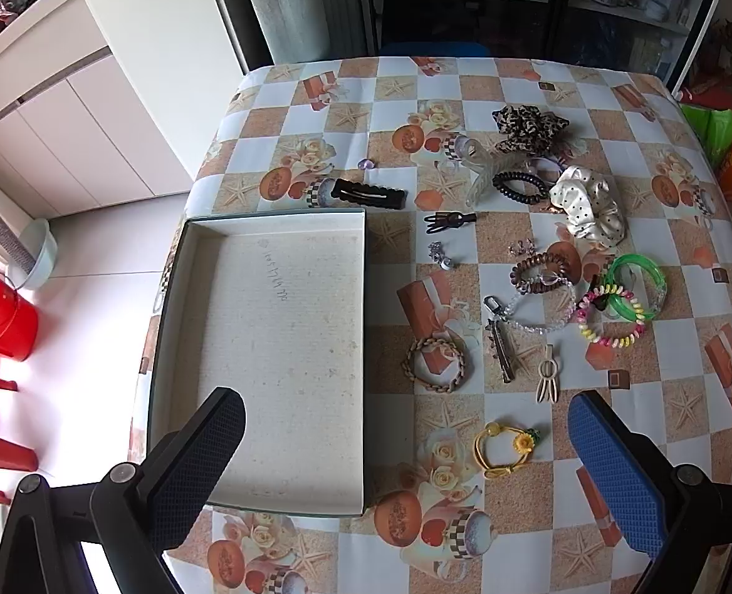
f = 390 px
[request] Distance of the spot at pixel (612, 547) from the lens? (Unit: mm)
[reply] 248 millimetres
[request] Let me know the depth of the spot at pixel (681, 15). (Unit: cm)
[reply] 56.5 centimetres
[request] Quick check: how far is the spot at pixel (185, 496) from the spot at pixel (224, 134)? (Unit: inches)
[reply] 21.5 inches
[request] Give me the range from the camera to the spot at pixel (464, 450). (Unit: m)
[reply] 0.313 metres
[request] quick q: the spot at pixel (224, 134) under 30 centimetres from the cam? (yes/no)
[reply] No
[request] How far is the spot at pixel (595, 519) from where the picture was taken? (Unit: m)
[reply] 0.264 metres
